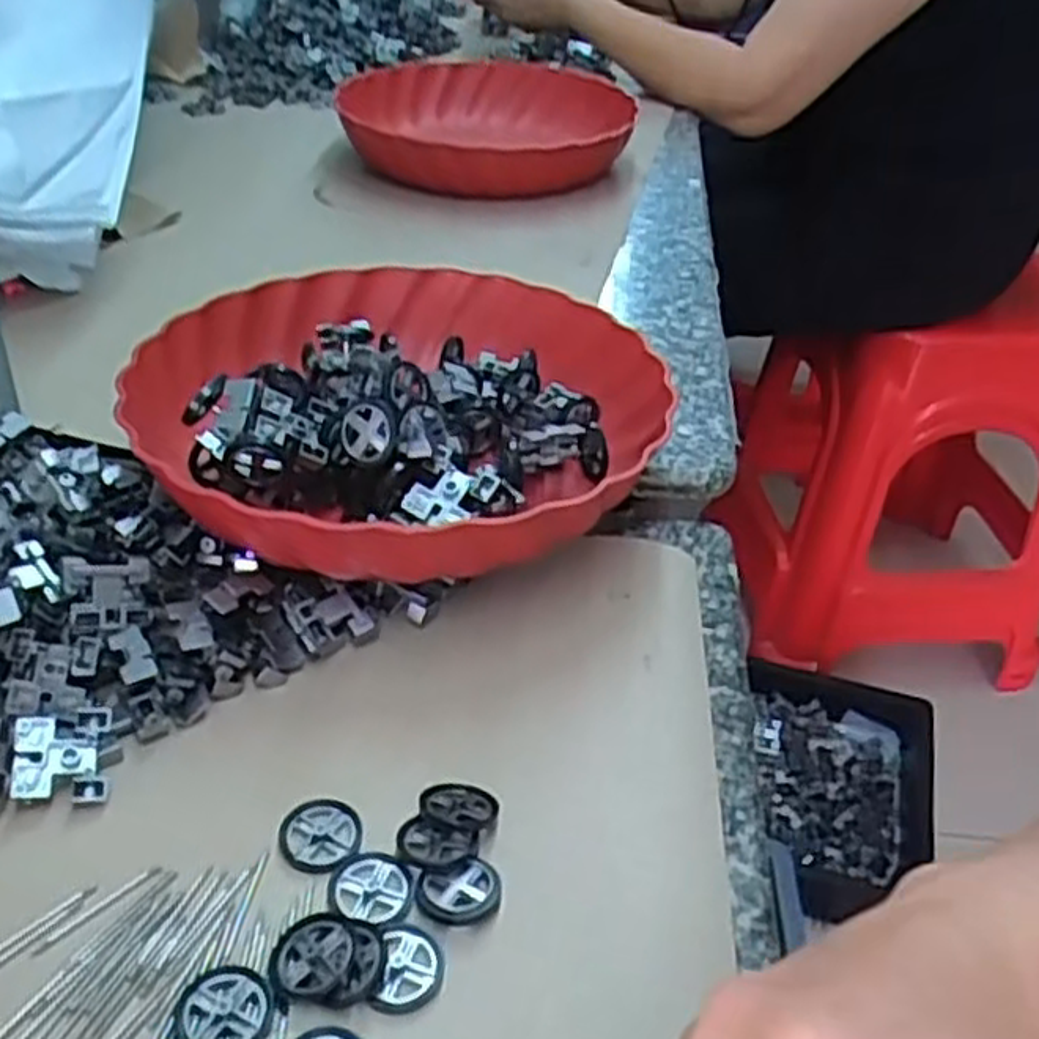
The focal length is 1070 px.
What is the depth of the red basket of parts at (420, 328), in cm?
50.2
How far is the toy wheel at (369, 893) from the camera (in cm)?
35.1
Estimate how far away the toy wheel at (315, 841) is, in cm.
36.6
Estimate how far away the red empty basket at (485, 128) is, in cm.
87.3
